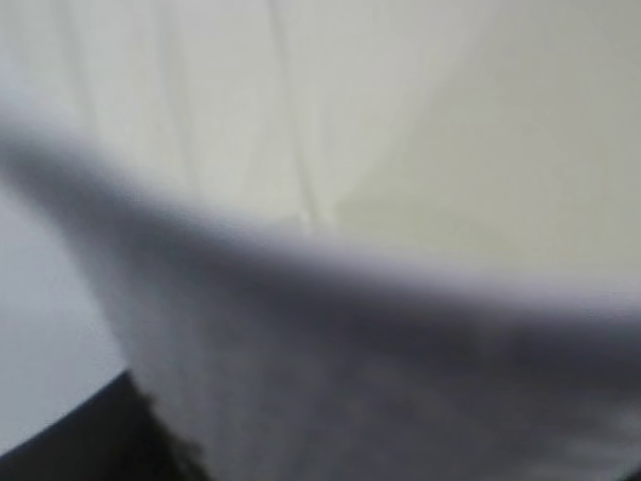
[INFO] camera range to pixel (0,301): 36.4cm
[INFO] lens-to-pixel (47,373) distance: 33.4cm
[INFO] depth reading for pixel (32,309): 36.2cm
